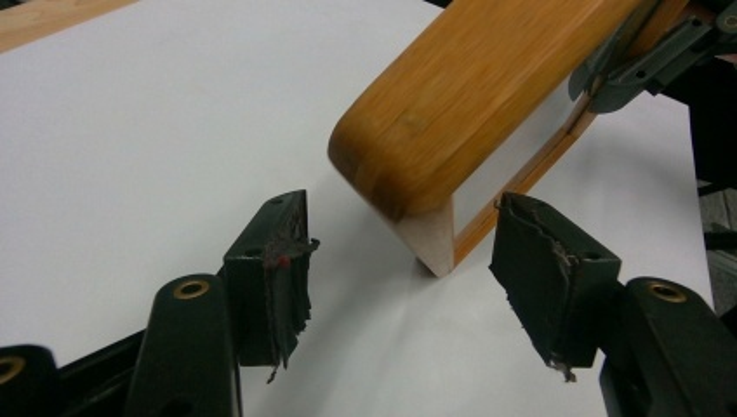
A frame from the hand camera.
(1) Range to the sheet at pixel 131,131?
Solution: Measured from the camera, the sheet at pixel 131,131 is 24.1 centimetres away.
(2) What's nearer the camera in this picture, the spot at 351,254 or the spot at 233,79?
Solution: Of the spot at 351,254 and the spot at 233,79, the one in front from the camera's view is the spot at 351,254.
(3) If I'm looking through this camera, how far away is the spot at 126,23?
Solution: The spot at 126,23 lies at roughly 31.1 centimetres from the camera.
